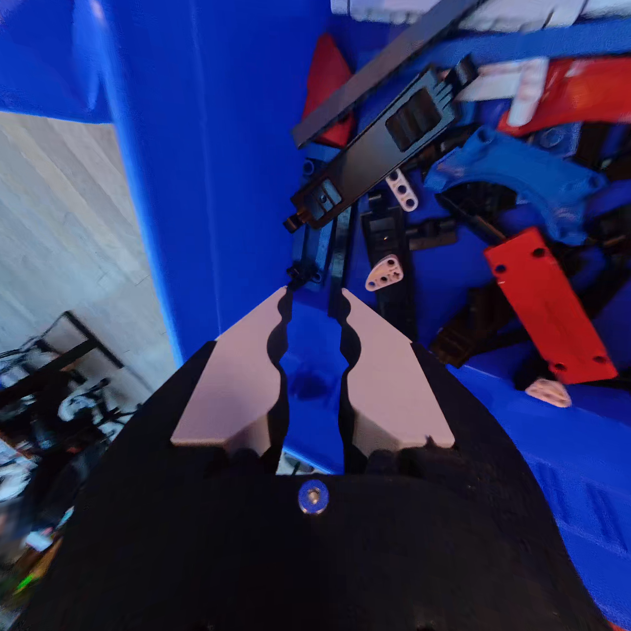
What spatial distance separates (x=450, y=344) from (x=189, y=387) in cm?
15.2

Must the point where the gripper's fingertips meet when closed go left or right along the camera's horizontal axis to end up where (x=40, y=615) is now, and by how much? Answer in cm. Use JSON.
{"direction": "left", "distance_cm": 4.2}

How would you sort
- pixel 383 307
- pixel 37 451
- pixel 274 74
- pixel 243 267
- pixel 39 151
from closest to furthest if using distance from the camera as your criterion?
1. pixel 274 74
2. pixel 243 267
3. pixel 383 307
4. pixel 39 151
5. pixel 37 451

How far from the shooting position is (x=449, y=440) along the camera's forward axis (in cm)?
6.4

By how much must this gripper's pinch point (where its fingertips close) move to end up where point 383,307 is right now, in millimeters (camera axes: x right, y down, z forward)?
(45, 9, 24)

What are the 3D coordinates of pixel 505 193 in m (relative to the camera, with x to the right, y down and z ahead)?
(0.089, -0.057, 0.123)

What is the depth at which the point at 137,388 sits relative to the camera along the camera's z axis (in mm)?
2281

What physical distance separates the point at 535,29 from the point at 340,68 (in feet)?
0.237

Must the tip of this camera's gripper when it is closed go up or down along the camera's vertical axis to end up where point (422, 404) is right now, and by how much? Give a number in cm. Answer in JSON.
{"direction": "down", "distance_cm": 3.9}

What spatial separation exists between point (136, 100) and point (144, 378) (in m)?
2.521

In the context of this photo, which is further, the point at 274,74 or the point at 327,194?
the point at 327,194

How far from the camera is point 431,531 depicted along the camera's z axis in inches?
1.80

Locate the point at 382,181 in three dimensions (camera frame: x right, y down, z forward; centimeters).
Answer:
(3.7, -7.3, 14.5)

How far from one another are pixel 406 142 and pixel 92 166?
1486 millimetres

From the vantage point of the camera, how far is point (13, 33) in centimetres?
11.6

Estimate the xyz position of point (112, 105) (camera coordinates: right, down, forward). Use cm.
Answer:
(-5.2, -5.4, 6.8)

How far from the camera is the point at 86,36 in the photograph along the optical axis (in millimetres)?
113

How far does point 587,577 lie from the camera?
4.34 inches

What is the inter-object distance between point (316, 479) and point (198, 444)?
0.030 metres

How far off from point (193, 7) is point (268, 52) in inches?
1.36

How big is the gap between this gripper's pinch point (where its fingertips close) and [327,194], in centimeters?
5.3

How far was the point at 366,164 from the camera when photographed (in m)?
0.134

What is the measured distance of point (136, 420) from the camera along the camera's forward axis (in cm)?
6.8

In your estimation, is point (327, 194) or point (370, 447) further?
point (327, 194)

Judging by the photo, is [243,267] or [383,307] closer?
[243,267]

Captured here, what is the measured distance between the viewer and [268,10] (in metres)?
0.092

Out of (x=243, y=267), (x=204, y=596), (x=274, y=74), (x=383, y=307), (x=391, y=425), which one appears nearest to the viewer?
(x=204, y=596)
